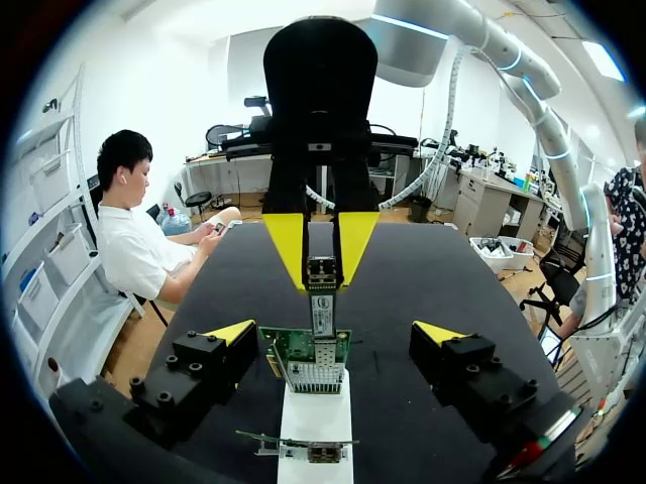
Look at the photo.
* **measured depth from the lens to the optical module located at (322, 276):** 12.3cm
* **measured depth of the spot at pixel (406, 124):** 247.1cm
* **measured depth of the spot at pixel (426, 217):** 228.9cm
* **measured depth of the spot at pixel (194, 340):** 6.6cm
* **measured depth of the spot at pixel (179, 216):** 146.4cm
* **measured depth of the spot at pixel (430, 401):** 19.8cm
